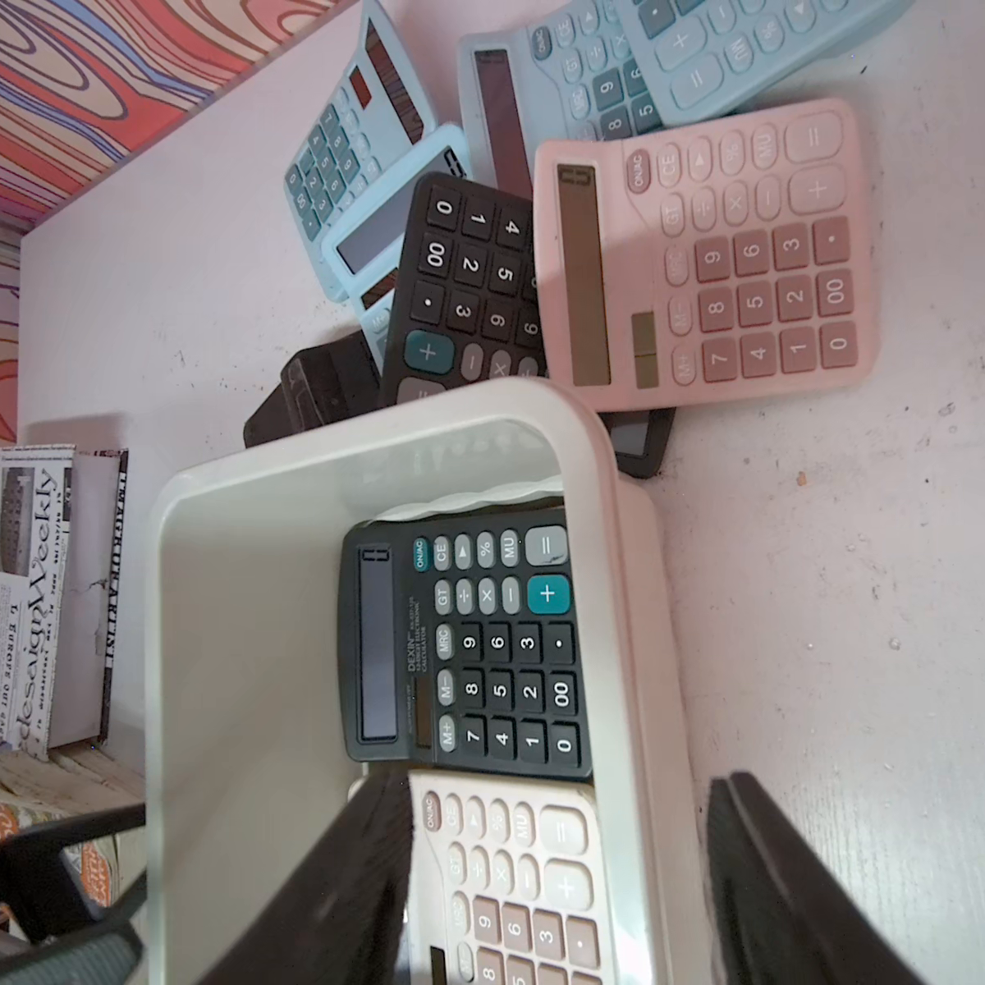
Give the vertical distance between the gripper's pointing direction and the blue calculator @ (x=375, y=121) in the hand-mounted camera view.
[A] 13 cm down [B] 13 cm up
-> B
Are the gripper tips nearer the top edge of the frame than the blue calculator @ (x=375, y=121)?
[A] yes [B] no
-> B
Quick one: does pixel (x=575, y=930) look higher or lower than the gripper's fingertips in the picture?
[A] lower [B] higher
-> A
